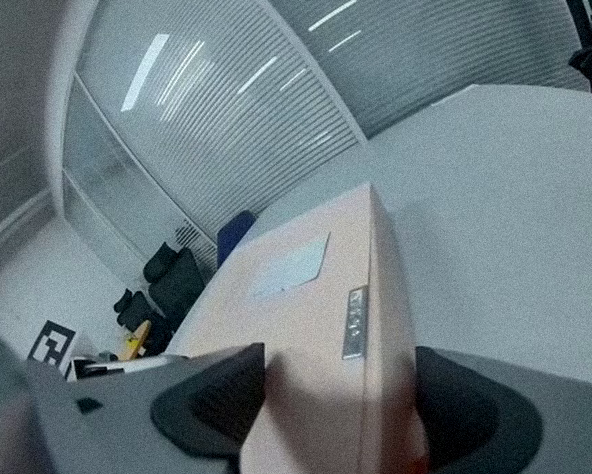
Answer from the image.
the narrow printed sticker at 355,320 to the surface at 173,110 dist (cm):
119.1
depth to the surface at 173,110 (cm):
87.1
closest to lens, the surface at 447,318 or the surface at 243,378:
surface at 243,378
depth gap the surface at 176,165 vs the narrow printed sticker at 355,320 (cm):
95.5
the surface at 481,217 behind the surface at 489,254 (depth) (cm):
2.6
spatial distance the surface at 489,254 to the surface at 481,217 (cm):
4.5
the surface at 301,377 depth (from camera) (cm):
8.7
